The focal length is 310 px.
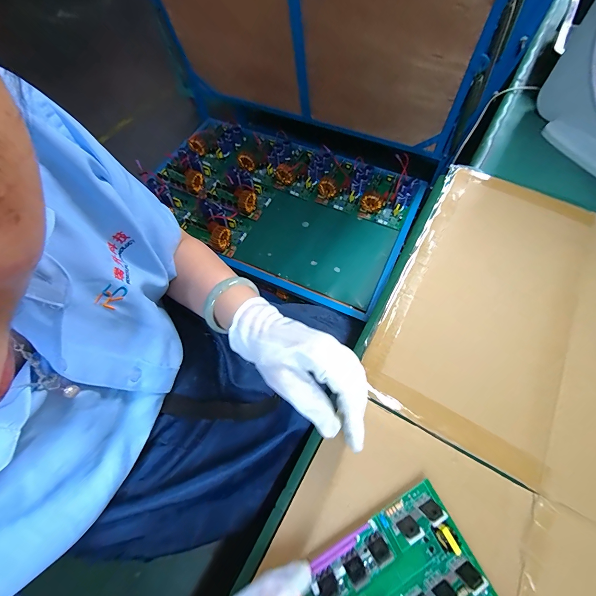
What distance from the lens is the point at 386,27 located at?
2.076ft

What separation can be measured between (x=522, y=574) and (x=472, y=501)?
0.199ft

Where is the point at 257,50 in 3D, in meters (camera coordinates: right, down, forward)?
(-0.105, -0.644, 0.810)

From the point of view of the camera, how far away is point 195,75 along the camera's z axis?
39.91 inches

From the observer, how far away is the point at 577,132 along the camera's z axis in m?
0.505

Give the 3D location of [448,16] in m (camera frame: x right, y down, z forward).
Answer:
(0.276, -0.518, 0.572)

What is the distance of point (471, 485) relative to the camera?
0.301 meters

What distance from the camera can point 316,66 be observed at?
2.576 feet

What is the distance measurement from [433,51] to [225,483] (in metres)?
0.851

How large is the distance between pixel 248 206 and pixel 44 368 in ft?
2.564

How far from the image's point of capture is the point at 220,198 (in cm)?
98.7

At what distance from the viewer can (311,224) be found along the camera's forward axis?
94.6 centimetres

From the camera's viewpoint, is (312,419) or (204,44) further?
(204,44)

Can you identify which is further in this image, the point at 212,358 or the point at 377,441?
the point at 212,358

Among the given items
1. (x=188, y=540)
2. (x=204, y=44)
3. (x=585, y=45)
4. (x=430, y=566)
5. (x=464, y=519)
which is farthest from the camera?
(x=204, y=44)

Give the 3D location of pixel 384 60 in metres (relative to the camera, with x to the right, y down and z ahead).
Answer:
(0.194, -0.530, 0.692)

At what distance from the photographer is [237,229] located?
926 millimetres

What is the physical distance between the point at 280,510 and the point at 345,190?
87.4 centimetres

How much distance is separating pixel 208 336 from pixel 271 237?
0.528 meters

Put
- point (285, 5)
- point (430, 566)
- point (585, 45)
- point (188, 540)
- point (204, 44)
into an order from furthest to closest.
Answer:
point (204, 44) > point (285, 5) > point (585, 45) > point (188, 540) > point (430, 566)

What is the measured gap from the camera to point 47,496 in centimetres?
24.0

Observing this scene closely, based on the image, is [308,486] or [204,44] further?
[204,44]

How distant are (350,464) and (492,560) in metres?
0.142
